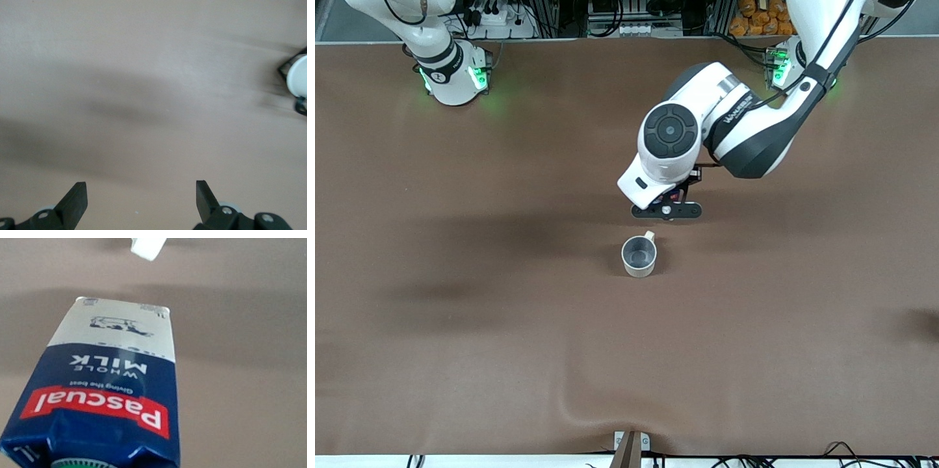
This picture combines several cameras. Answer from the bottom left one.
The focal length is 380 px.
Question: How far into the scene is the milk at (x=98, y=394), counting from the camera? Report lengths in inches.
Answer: 6 in

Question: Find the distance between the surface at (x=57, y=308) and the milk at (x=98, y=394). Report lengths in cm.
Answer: 25 cm

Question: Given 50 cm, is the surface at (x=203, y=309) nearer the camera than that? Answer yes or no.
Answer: yes

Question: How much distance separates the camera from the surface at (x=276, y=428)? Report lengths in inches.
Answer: 18 in

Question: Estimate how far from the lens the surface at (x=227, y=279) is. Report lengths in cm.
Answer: 37 cm

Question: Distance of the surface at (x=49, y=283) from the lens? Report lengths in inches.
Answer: 14 in

